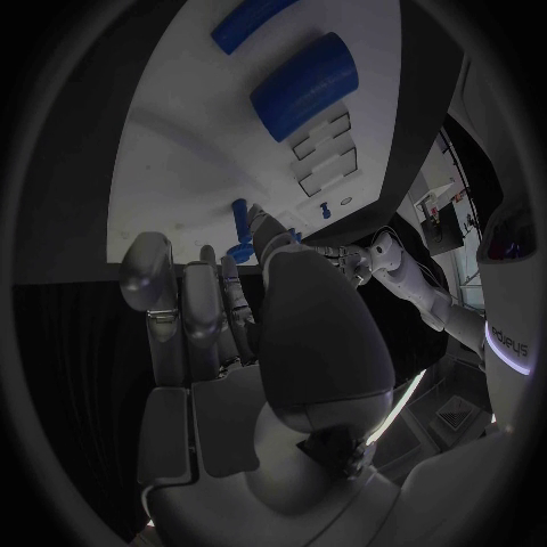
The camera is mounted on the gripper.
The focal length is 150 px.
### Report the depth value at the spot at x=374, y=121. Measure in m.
approx. 0.103 m

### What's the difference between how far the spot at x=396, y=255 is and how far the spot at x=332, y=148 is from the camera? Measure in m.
approx. 0.239 m

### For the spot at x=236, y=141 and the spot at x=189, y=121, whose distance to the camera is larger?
the spot at x=236, y=141

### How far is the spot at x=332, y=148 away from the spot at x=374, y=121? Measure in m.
approx. 0.056 m

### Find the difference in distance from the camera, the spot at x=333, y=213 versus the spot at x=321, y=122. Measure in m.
approx. 0.198 m

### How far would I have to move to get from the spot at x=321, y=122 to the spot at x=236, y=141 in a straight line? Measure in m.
approx. 0.070 m

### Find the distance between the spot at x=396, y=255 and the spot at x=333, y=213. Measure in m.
approx. 0.253 m

